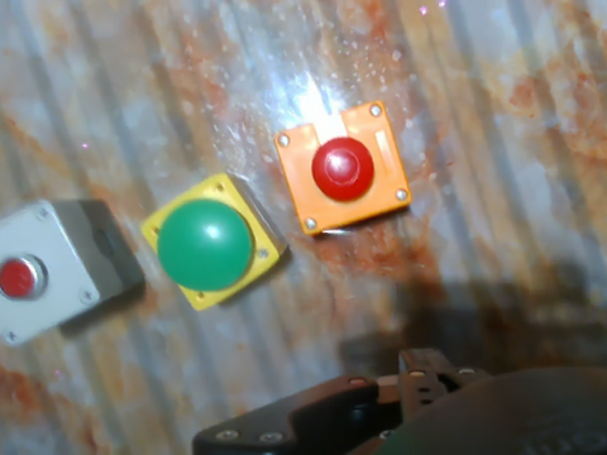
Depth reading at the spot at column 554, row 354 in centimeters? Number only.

44.5

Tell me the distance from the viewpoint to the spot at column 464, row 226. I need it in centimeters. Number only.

44.3

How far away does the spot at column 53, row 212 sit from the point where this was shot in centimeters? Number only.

37.8

